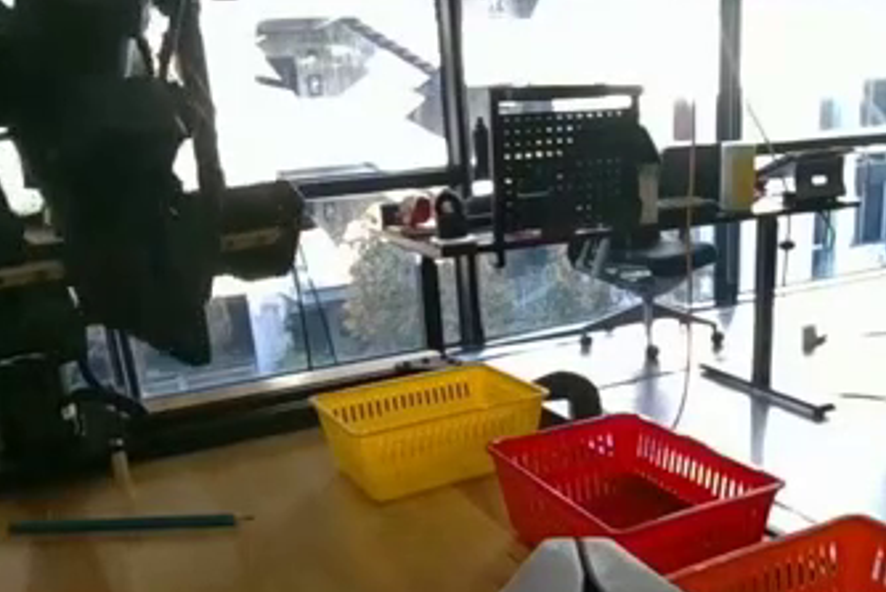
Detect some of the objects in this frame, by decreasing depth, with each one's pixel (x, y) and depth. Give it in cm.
yellow plastic basket: [404, 436]; 58.7 cm
red plastic basket: [669, 500]; 55.5 cm

